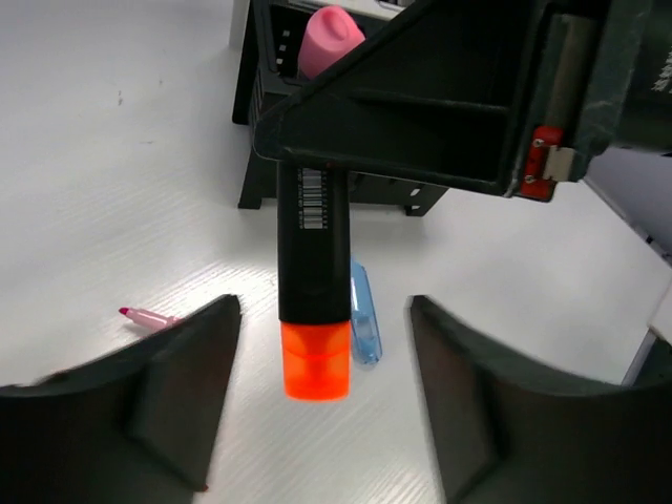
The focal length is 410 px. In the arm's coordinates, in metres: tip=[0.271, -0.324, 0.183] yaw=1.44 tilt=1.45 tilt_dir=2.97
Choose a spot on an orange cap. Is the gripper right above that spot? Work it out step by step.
Orange cap: pixel (316, 361)
Spot straight below the gripper: (322, 302)
Error right in the image ≈ 0.003 m
Error up in the image ≈ -0.017 m
Image right, in the arm's axes = (cos(yaw), sin(yaw)) = (cos(1.44), sin(1.44)) = (0.130, 0.991)
Image up, in the arm's axes = (-sin(yaw), cos(yaw)) = (-0.991, 0.130)
Move = error right · image right + error up · image up = 0.003 · (0.130, 0.991) + (-0.017) · (-0.991, 0.130) = (0.017, 0.001) m
New position = tip + move = (0.271, -0.324) + (0.017, 0.001) = (0.288, -0.323) m
Distance to move = √(0.017² + 0.001²) = 0.017 m
Lined up (within 0.02 m)? 0.017 < 0.02, so yes
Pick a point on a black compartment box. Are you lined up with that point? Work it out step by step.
Black compartment box: pixel (255, 176)
Spot straight below the gripper: (322, 302)
Error right in the image ≈ -0.023 m
Error up in the image ≈ 0.157 m
Image right, in the arm's axes = (cos(yaw), sin(yaw)) = (cos(1.44), sin(1.44)) = (0.130, 0.991)
Image up, in the arm's axes = (-sin(yaw), cos(yaw)) = (-0.991, 0.130)
Move = error right · image right + error up · image up = -0.023 · (0.130, 0.991) + 0.157 · (-0.991, 0.130) = (-0.159, -0.002) m
New position = tip + move = (0.271, -0.324) + (-0.159, -0.002) = (0.112, -0.326) m
Distance to move = √((-0.159)² + (-0.002)²) = 0.159 m
Lined up (within 0.02 m)? 0.159 ≥ 0.02, so no
